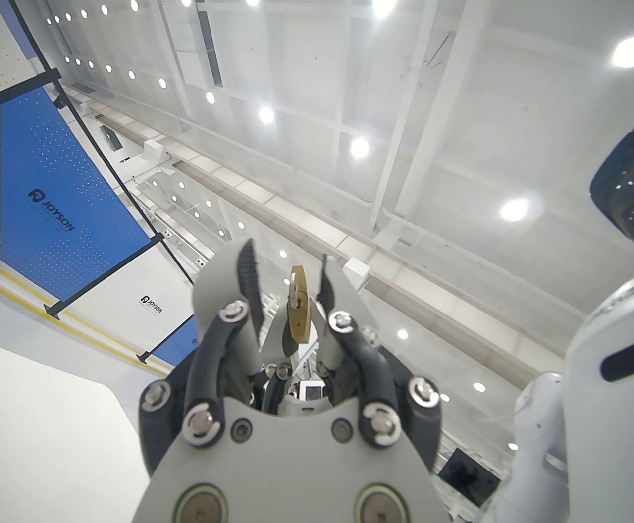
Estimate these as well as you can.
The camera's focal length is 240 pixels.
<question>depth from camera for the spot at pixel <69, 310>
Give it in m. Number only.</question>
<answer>2.05</answer>
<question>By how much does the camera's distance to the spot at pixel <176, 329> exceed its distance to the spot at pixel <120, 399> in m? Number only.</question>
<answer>1.41</answer>
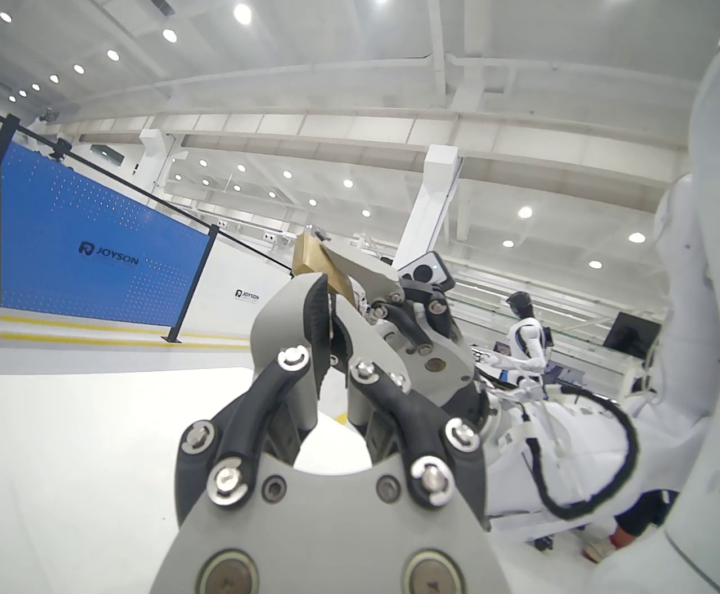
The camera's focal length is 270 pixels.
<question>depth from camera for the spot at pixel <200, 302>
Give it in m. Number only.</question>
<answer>2.62</answer>
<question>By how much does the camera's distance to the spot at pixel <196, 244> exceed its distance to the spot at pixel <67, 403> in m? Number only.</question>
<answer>2.04</answer>
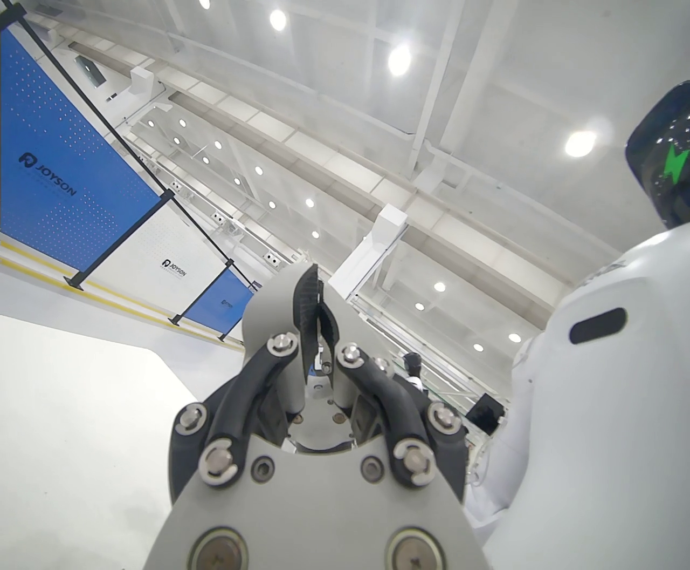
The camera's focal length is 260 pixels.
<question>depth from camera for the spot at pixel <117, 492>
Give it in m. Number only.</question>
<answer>0.30</answer>
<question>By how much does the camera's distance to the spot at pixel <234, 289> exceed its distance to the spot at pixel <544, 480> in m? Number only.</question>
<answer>3.82</answer>
